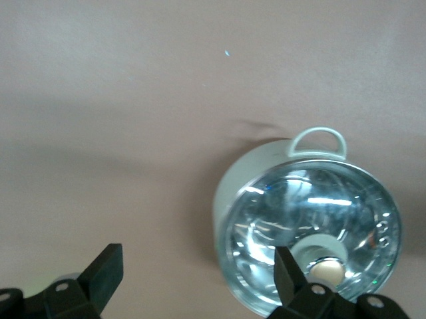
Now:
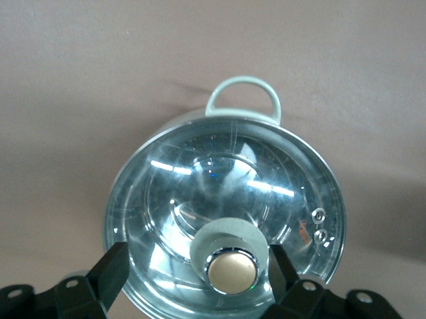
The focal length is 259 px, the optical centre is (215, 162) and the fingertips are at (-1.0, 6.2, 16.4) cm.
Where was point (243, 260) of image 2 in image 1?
[334, 265]
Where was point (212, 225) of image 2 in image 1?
[304, 240]
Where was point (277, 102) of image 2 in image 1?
[342, 143]
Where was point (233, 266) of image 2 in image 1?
[327, 270]
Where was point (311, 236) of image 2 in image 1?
[376, 242]
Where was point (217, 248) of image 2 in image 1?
[314, 257]
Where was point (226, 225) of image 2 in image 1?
[315, 239]
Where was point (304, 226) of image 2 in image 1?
[372, 235]
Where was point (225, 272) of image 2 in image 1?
[322, 274]
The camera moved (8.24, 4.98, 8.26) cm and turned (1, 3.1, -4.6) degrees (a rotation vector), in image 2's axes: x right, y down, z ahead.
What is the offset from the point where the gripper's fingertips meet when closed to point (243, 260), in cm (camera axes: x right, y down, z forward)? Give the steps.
Same point in image 1: (334, 265)
Lens distortion: small
Without the rotation = (334, 265) rotated by (-1, -3.1, 4.6) degrees = (310, 276)
Parallax in x = 310 - 243 = 67 px
Pixels from centre = 310 - 215 = 95 px
Depth = (focal length * move right - pixels from centre * move ahead) / parallax = (259 * 8.24 - 95 * 8.26) / 67 = (2134.16 - 784.7) / 67 = 1349.46 / 67 = 20.1 cm
Right of the camera = (x - centre x) * depth / focal length = (243 - 215) * 20.1 / 259 = 2.2 cm
Down from the camera = (y - centre y) * depth / focal length = (260 - 162) * 20.1 / 259 = 7.6 cm
From the fingertips = (right, down, depth) - fingertips = (2.2, 7.6, 20.1) - (-1.0, 6.2, 16.4) = (3.2, 1.4, 3.7) cm
If I closed now, would that point be between the fingertips? no
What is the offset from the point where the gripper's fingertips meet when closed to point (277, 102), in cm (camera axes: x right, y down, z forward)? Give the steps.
Same point in image 1: (342, 143)
Lens distortion: small
Without the rotation = (342, 143) rotated by (-1, -3.1, 4.6) degrees = (326, 157)
Parallax in y = 157 - 102 = 55 px
Pixels from centre = 157 - 162 = -5 px
Depth = (focal length * move down - pixels from centre * move ahead) / parallax = (259 * 4.98 - (-5) * 8.26) / 55 = (1289.82 - (-41.3)) / 55 = 1331.12 / 55 = 24.2 cm
Right of the camera = (x - centre x) * depth / focal length = (277 - 215) * 24.2 / 259 = 5.8 cm
Down from the camera = (y - centre y) * depth / focal length = (102 - 162) * 24.2 / 259 = -5.6 cm
From the fingertips = (right, down, depth) - fingertips = (5.8, -5.6, 24.2) - (-1.0, 6.2, 16.4) = (6.8, -11.8, 7.8) cm
If I closed now, would that point be between the fingertips? no
